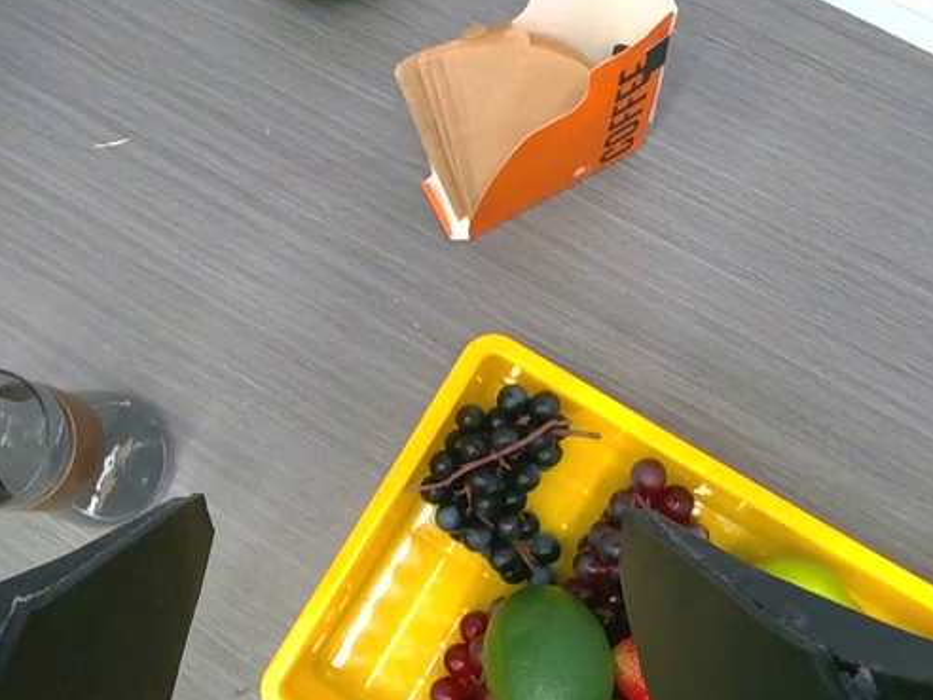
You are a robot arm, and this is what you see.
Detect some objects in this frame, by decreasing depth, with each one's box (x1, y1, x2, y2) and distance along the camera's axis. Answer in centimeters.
1. brown paper coffee filter: [429, 27, 590, 214]; 42.6 cm
2. red grape bunch: [421, 385, 594, 584]; 42.1 cm
3. brown paper coffee filter: [419, 42, 470, 216]; 41.6 cm
4. red grape bunch: [565, 457, 707, 645]; 41.6 cm
5. brown paper coffee filter: [394, 51, 466, 214]; 41.3 cm

